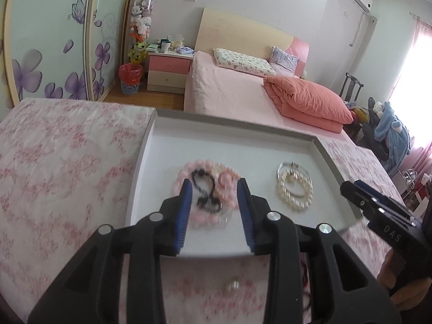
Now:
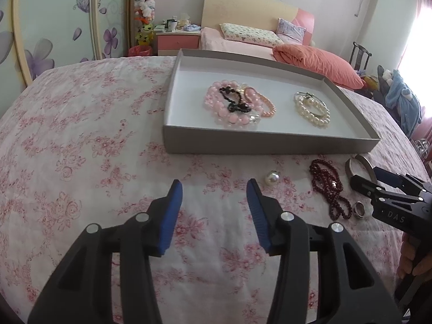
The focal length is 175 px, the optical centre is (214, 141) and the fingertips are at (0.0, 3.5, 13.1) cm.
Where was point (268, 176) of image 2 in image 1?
[229, 284]
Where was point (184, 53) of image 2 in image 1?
[159, 112]
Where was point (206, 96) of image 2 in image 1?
[175, 183]
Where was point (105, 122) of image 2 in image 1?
[72, 204]
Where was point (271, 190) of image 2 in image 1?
[231, 295]
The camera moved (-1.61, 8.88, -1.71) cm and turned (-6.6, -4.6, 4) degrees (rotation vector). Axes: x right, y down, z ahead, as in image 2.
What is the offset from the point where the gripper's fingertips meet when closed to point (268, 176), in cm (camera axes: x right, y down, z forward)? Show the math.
Match in image 1: (229, 284)
Lens distortion: too large to triangulate
Depth ≈ 15.4 cm
Right of the camera ≈ 4.9 cm
Down from the camera ≈ 3.2 cm
Offset = (right, down, depth) − fingertips = (4.9, 3.2, 15.4) − (0.0, 3.5, 13.1) = (4.9, -0.3, 2.3) cm
Between the fingers? no
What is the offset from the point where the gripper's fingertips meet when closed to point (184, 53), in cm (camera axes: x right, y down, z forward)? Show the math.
Match in image 1: (159, 112)
Lens distortion: too large to triangulate
Depth ≈ 28.0 cm
Right of the camera ≈ -5.4 cm
Down from the camera ≈ -15.8 cm
Offset = (right, down, depth) − fingertips = (-5.4, -15.8, 28.0) − (0.0, 3.5, 13.1) = (-5.4, -19.3, 14.9) cm
Between the fingers? no
